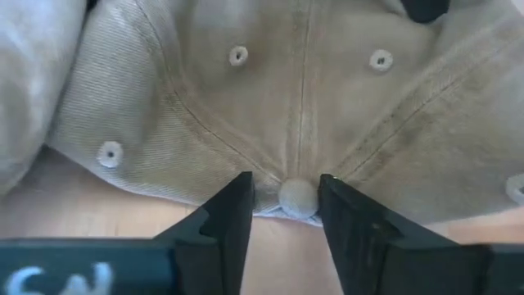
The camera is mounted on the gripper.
[request] which is smaller irl, the top button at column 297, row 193 or the eyelet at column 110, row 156
[reply] The eyelet.
[request] camera fixed. does the eyelet move left or right to get centred horizontally?
[reply] Right.
[request] Down or up in the picture: which way must the top button go to end up at the tan hat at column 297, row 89?
[reply] Up.
